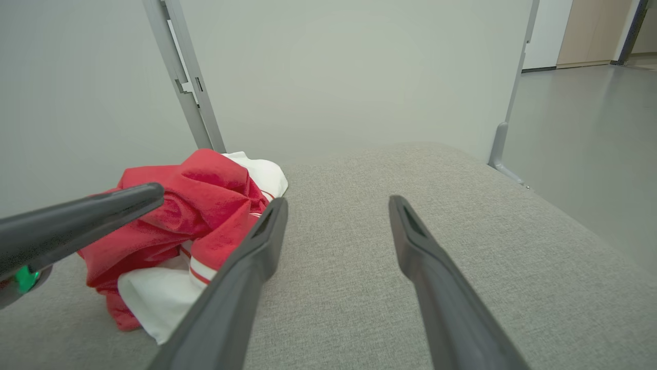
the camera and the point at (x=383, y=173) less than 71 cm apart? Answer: Yes
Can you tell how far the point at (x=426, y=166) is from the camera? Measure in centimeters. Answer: 41.8 cm
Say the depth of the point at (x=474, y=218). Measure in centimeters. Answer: 29.9 cm
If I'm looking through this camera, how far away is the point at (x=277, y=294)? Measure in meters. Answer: 0.229 m
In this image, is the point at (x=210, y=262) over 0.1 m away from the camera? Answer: Yes
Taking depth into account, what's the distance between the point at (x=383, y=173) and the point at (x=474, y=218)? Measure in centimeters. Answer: 14.6 cm
